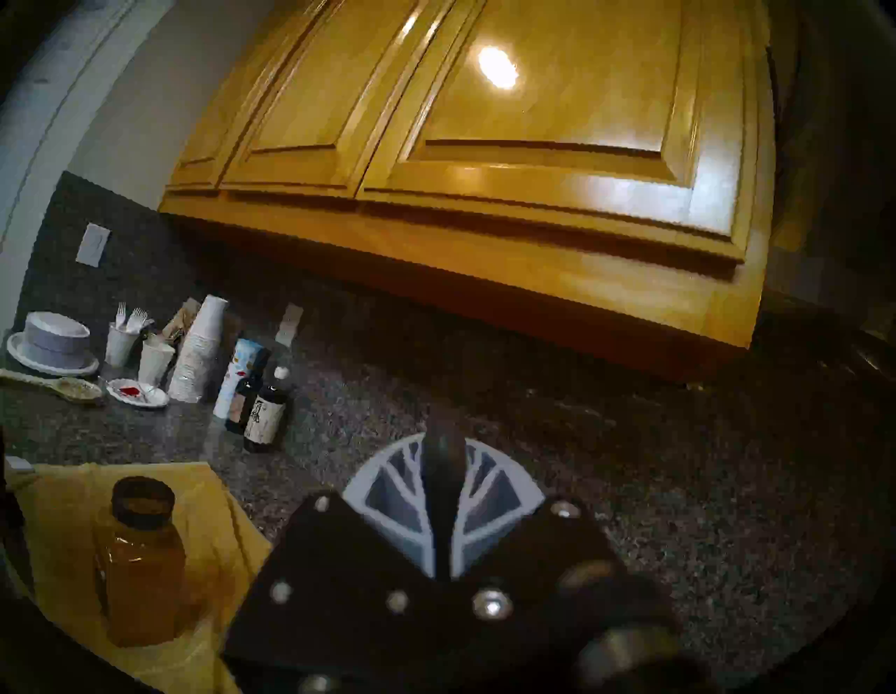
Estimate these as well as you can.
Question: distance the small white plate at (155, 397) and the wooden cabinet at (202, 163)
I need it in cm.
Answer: 58.3 centimetres

